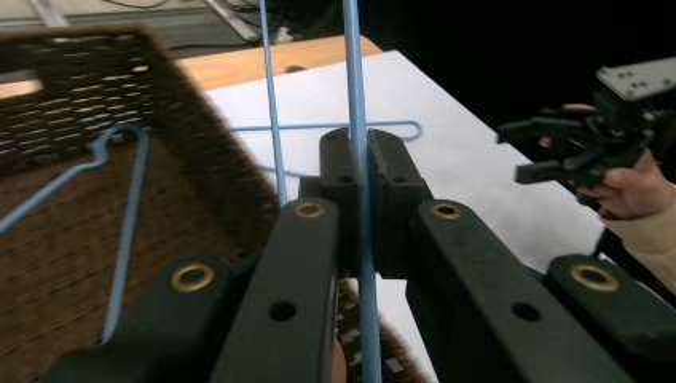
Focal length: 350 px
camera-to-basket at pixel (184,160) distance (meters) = 0.35
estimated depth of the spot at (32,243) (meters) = 0.27
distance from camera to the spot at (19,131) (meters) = 0.29
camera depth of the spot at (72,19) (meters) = 1.43
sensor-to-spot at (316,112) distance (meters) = 0.51
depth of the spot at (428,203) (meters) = 0.08
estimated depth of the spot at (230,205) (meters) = 0.30
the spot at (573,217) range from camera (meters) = 0.56
